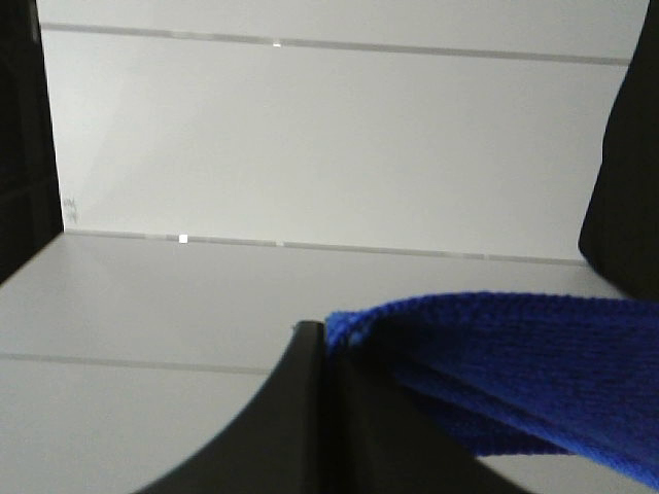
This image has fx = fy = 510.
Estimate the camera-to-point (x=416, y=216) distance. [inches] Close to 41.8 inches.
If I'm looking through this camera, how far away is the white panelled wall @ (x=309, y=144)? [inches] Roughly 40.9 inches from the viewpoint.
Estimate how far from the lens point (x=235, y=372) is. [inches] 28.4 inches or so.
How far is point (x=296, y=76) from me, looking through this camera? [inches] Close to 39.4 inches.
